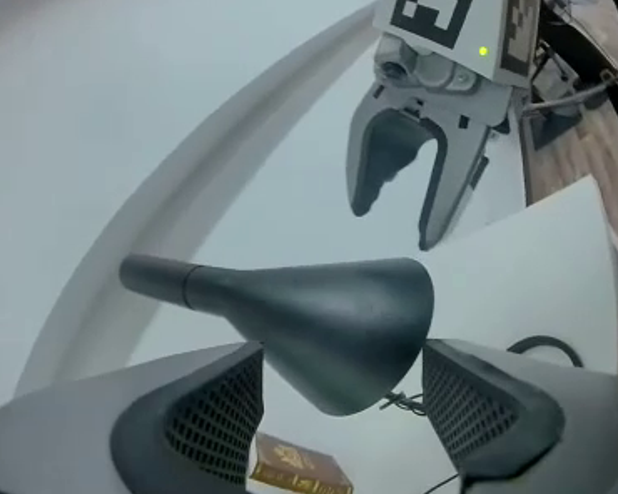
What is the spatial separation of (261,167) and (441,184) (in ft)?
2.33

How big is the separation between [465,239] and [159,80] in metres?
0.94

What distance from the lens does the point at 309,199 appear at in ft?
2.60

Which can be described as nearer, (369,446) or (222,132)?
(369,446)

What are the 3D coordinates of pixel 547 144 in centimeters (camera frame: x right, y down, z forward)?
(159.9, -67.2, 117.0)

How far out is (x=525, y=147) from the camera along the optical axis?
1.38 meters

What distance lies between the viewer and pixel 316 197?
801 millimetres

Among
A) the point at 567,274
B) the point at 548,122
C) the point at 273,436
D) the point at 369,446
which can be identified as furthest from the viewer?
the point at 548,122

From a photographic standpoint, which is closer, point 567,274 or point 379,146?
point 379,146

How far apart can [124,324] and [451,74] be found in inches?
30.49

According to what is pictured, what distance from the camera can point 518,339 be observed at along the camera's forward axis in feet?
0.98

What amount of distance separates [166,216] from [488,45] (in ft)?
2.51

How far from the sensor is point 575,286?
0.775ft

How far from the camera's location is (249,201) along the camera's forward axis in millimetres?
743

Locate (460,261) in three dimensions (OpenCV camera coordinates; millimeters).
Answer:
(352, 40, 528)

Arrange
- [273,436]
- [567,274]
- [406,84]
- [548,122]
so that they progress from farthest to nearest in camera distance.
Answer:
[548,122], [273,436], [567,274], [406,84]

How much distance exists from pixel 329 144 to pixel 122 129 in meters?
0.66

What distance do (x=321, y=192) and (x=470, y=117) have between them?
698 mm

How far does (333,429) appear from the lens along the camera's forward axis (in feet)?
2.01

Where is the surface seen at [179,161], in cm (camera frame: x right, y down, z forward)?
(-34.7, -21.9, 62.1)

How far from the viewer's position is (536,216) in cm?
34.7

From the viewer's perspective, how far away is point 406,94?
0.15m

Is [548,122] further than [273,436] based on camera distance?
Yes
